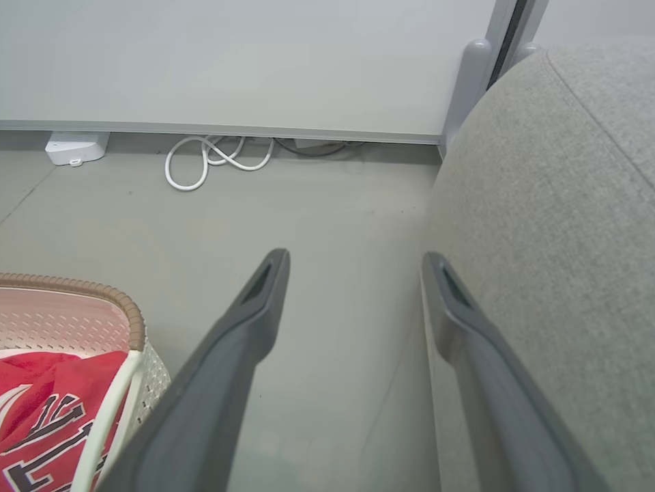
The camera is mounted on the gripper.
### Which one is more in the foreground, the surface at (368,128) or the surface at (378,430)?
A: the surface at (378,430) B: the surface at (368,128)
A

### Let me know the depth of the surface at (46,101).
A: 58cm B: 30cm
A

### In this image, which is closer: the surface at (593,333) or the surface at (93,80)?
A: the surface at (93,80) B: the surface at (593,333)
B

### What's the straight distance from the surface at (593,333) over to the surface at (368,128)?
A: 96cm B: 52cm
B

